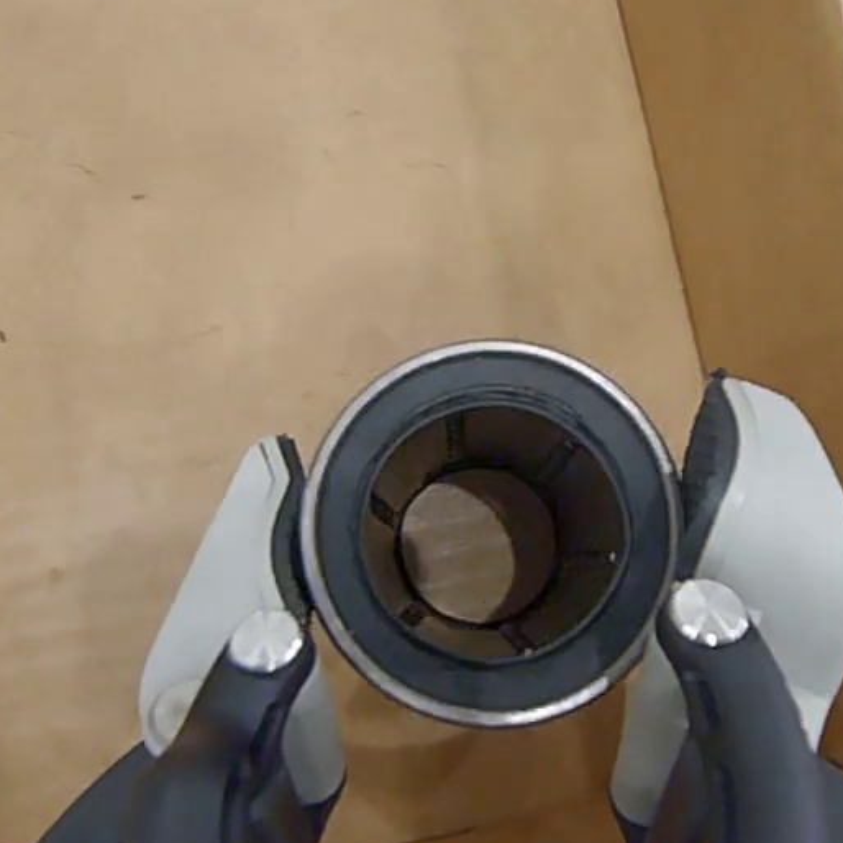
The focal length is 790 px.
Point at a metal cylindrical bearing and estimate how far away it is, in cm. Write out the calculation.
Position in the image: (489, 666)
Endpoints: (460, 725), (518, 343)
Size in the image = √((518 − 460)² + (725 − 343)²) = 386 px
Actual size ≈ 5.1 cm
Distance = focal length × actual size ÷ size in the image = 790 × 5.1 ÷ 386 = 10.4 cm
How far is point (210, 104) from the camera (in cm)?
17.6
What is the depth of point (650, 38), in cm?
18.0
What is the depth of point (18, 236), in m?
0.168
